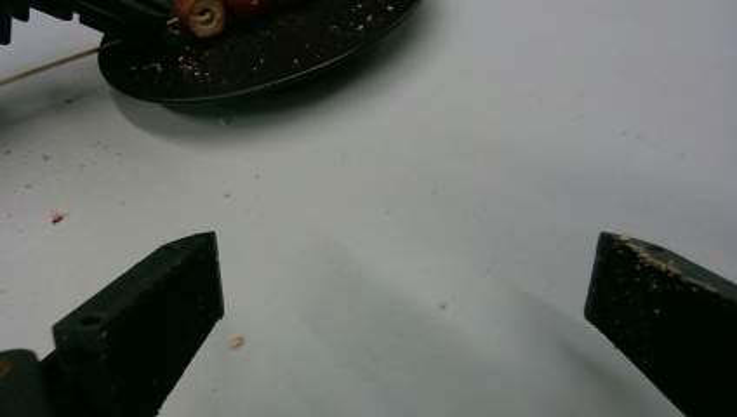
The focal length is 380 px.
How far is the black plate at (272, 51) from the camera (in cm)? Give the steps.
Physical size ≈ 15.6 cm
Edges: (110, 83), (398, 23)
Size in the image = √((398 − 110)² + (83 − 23)²) = 294 px
Depth = focal length × physical size ÷ size in the image = 380 × 15.6 ÷ 294 = 20.2 cm
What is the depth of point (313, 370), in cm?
11.6
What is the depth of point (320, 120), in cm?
18.7
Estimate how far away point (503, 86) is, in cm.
17.9
